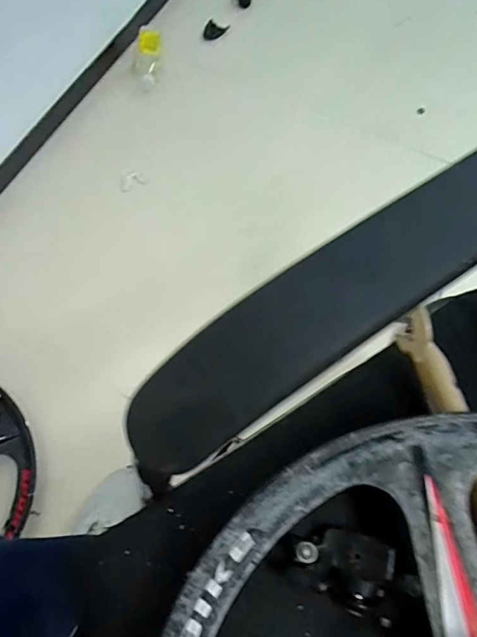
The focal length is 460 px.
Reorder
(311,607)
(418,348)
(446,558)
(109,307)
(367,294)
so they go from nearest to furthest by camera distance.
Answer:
(367,294), (446,558), (311,607), (418,348), (109,307)

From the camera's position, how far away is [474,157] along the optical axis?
0.698 ft

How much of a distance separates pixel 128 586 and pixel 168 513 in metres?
0.053

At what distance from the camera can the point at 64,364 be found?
2.876 ft

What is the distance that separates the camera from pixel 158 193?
3.395 ft

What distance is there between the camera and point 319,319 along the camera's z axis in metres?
0.181

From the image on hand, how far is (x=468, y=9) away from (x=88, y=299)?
1.240 metres

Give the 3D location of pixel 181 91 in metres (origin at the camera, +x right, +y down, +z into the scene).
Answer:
(-0.147, -0.588, 1.190)

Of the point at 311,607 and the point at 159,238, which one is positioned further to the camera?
the point at 159,238

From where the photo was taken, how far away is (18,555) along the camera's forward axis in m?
0.336

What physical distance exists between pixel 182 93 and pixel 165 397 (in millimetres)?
1182

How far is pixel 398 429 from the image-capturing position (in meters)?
0.295

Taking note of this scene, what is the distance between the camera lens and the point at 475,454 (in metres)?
0.300

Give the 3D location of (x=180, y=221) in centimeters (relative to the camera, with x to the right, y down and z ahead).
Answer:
(-12.8, -21.4, 101.7)

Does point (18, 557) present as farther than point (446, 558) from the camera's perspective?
Yes

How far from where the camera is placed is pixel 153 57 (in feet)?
3.584

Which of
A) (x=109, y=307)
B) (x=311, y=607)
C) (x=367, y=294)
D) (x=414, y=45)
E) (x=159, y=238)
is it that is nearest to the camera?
(x=367, y=294)

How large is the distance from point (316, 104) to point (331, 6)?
9.69 inches

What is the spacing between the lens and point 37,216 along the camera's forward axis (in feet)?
3.131

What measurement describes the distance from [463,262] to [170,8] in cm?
125.5

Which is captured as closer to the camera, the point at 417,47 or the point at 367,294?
the point at 367,294

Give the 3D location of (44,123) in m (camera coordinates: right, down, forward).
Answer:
(-0.446, -0.448, 1.058)

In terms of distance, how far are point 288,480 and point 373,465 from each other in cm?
5.9
